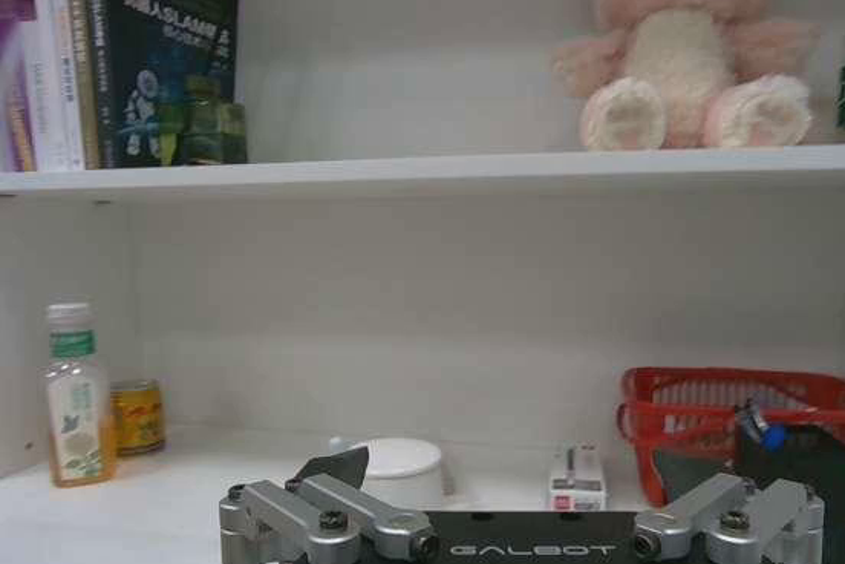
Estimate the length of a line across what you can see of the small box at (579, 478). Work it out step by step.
Real size ≈ 5.6 cm
Edge pixels: (550, 478), (603, 478)
Size in the image = 603 − 550 = 53 px
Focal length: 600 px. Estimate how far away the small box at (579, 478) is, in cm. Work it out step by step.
Depth = focal length × real size / size in the image = 600 × 5.6 / 53 = 63.4 cm
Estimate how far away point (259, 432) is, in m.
0.860
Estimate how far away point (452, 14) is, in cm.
73.8
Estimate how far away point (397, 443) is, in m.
0.530
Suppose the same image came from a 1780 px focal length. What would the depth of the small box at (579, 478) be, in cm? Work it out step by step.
Depth = focal length × real size / size in the image = 1780 × 5.6 / 53 = 188.1 cm
